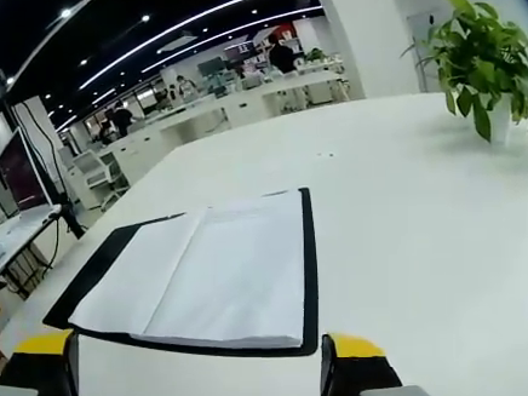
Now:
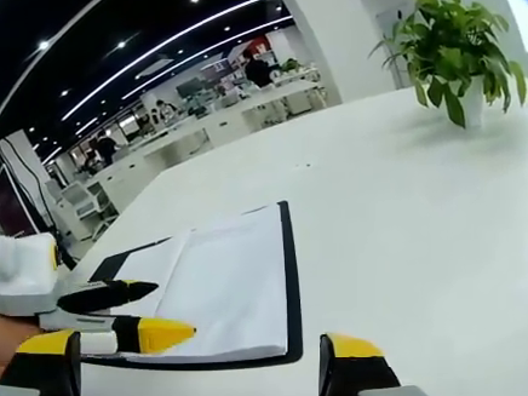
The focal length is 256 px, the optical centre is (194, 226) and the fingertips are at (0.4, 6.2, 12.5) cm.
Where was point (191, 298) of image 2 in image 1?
[204, 278]
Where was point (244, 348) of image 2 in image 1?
[257, 336]
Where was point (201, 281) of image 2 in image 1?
[215, 262]
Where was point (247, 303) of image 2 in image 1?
[263, 289]
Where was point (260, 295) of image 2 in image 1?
[277, 282]
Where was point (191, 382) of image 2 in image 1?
[200, 366]
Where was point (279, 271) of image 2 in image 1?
[297, 259]
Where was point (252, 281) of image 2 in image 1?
[269, 267]
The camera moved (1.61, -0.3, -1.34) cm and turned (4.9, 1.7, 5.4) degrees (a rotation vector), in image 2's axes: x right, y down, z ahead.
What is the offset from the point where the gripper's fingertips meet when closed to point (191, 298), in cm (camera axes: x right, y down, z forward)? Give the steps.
In image 1: (204, 278)
Lens distortion: small
Corrected for the turn = (204, 278) rotated by (-4.9, -1.7, -5.4) degrees = (203, 300)
Shift in x = 203 - 191 = 12 px
Pixels from centre = 203 - 194 = 9 px
Depth = (focal length × move right - pixels from centre × move ahead) / shift = (256 × 1.61 - 9 × (-1.34)) / 12 = (412.16 - (-12.06)) / 12 = 424.22 / 12 = 35.4 cm
Right of the camera ≈ -0.3 cm
Down from the camera ≈ 10.2 cm
From the fingertips = (right, down, depth) - fingertips = (-0.3, 10.2, 35.4) - (0.4, 6.2, 12.5) = (-0.7, 4.0, 22.9) cm
Between the fingers? no
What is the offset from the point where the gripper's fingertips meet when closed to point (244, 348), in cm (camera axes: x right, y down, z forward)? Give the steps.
In image 1: (257, 336)
Lens distortion: too large to triangulate
Estimated depth ≈ 23.3 cm
Right of the camera ≈ 5.0 cm
Down from the camera ≈ 12.2 cm
From the fingertips = (right, down, depth) - fingertips = (5.0, 12.2, 23.3) - (0.4, 6.2, 12.5) = (4.6, 6.0, 10.8) cm
Between the fingers? no
